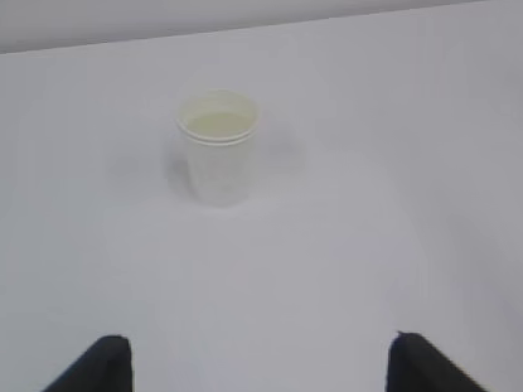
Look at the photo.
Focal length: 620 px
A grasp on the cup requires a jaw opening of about 5.7 cm.
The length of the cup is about 10.1 cm.
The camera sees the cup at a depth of 55.8 cm.
